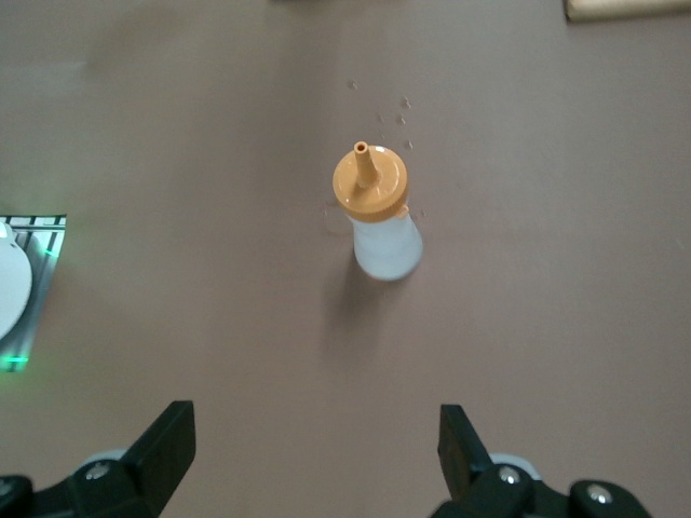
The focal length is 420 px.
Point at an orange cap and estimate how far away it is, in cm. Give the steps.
Position in the image: (370, 177)
Opposite edges: (333, 181), (406, 181)
Apparent size = 406 - 333 = 73 px
Real size ≈ 5.2 cm
Distance from the camera = focal length × real size / apparent size = 420 × 5.2 / 73 = 29.9 cm
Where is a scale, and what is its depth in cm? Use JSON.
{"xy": [15, 269], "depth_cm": 49.8}
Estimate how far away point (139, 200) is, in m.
0.522
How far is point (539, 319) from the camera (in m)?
0.391
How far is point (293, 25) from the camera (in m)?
0.567
